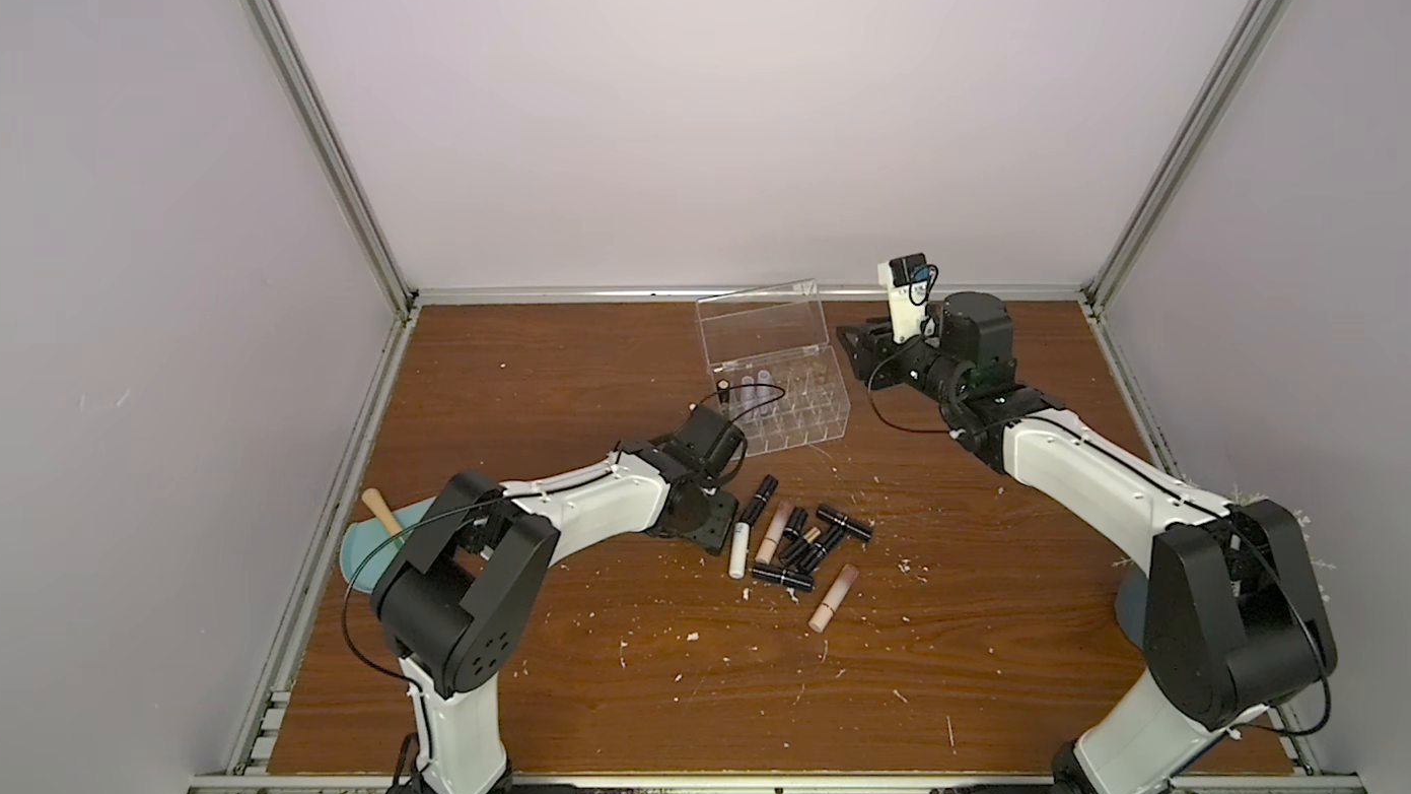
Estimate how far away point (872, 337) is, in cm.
79.5
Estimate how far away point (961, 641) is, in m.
0.869
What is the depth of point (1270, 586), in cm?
49.6
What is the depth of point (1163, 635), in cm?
49.1
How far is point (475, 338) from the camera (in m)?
1.194
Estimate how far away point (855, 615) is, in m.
0.888
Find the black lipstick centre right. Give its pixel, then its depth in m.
(807, 564), 0.917 m
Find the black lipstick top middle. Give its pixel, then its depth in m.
(768, 486), 0.987 m
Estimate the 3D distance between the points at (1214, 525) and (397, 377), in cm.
106.3
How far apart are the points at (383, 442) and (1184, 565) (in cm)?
99.4
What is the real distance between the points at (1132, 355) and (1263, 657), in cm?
84.9
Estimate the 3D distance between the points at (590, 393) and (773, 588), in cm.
40.4
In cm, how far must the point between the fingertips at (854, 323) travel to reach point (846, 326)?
3.6
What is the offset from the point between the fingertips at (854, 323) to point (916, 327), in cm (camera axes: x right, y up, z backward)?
4.8, -0.9, 9.7
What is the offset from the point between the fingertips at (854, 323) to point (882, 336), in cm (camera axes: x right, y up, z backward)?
0.8, -2.0, 10.9
